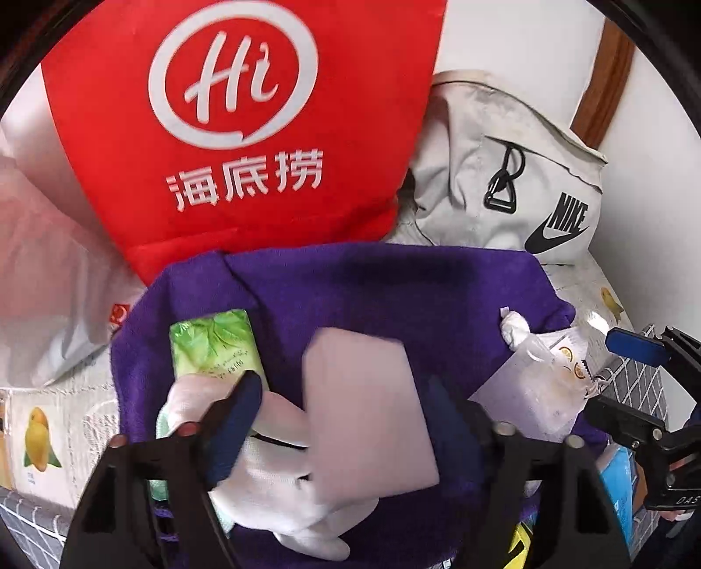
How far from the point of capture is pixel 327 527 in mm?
104

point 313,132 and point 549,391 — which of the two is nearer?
point 313,132

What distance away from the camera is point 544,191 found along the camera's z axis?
187 mm

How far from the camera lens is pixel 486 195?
195mm

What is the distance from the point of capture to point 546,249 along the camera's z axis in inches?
9.03

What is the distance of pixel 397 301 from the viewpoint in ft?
0.68

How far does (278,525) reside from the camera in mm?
87

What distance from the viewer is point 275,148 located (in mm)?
129

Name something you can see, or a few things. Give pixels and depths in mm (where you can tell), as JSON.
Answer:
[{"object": "red Hi bag", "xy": [237, 131], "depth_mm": 112}, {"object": "green tissue pack", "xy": [215, 346], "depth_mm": 142}, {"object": "pale grey sponge block", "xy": [368, 412]}, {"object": "purple towel", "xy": [394, 298], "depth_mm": 209}, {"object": "clear plastic bag", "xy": [40, 272]}, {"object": "fruit-print drawstring pouch", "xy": [548, 377], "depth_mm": 169}]

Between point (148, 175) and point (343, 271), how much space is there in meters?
0.15

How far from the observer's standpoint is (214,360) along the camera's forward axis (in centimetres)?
13.7

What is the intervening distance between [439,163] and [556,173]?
0.416 feet

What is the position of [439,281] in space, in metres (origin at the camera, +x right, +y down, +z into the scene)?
(0.077, -0.019, 0.215)

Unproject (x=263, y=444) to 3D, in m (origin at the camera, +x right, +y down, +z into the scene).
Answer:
(-0.038, 0.064, 0.107)

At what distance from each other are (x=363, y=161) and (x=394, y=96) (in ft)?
0.16

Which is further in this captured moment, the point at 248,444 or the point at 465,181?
the point at 465,181

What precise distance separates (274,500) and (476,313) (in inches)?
8.00

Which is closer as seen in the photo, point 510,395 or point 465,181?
point 510,395
